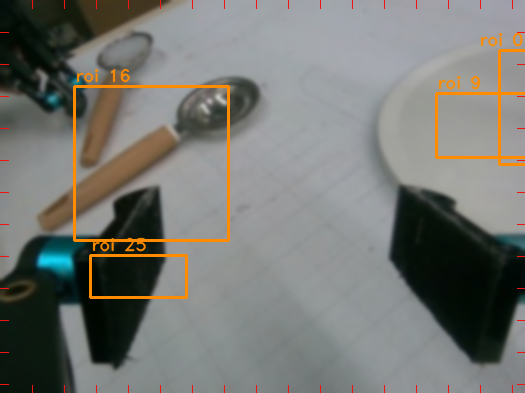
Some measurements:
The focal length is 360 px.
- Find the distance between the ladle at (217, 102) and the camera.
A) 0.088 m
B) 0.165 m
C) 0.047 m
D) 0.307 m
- D
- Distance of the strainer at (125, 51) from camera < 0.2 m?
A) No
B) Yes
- A
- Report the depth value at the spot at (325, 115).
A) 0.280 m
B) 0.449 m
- A
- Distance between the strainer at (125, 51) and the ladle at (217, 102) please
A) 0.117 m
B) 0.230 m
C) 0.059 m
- B
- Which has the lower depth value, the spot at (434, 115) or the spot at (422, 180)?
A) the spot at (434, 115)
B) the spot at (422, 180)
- B
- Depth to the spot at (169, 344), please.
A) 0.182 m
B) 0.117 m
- A
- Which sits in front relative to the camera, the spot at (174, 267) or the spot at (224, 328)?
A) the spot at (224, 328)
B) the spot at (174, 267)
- A
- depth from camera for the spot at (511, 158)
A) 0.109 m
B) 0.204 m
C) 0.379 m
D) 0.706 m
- B
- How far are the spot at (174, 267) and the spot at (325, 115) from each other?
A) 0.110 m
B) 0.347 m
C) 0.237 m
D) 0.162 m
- D
